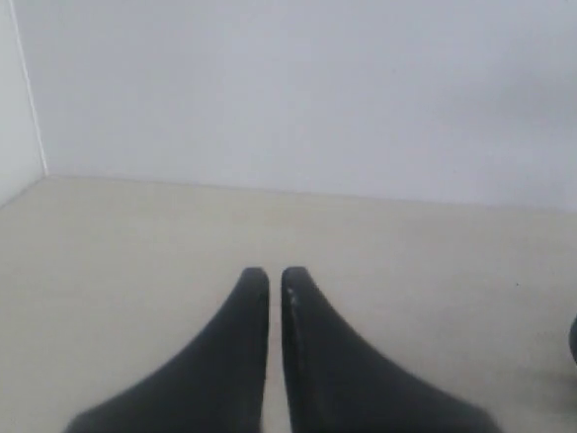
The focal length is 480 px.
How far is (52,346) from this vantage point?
1.192 ft

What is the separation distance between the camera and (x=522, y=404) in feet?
1.098

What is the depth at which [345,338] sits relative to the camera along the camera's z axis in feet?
0.282

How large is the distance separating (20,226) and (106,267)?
0.133 meters

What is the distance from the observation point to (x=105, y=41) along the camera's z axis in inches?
20.58

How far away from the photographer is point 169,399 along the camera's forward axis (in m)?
0.066

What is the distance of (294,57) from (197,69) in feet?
0.358

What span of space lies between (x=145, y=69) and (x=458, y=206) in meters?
0.394

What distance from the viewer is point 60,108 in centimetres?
56.8

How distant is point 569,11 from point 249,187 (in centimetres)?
37.4

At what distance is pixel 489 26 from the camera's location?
1.547 feet

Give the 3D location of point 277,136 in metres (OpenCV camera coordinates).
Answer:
(-0.013, -0.092, 0.555)

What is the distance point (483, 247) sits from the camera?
19.91 inches

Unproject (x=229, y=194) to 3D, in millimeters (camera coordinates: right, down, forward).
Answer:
(-72, -27, 595)

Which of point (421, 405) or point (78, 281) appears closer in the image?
point (421, 405)

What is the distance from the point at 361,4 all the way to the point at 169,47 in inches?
8.15

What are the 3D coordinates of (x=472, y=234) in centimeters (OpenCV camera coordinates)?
(19.6, 1.9, 52.7)

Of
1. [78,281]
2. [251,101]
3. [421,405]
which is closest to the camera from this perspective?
[421,405]

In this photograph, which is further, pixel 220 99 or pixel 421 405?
pixel 220 99

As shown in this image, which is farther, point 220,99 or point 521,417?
point 220,99

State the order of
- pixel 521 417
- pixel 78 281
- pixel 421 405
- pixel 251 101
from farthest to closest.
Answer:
pixel 251 101 → pixel 78 281 → pixel 521 417 → pixel 421 405

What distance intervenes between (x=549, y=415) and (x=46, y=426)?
0.316 metres

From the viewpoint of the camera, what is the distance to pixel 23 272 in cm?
44.2
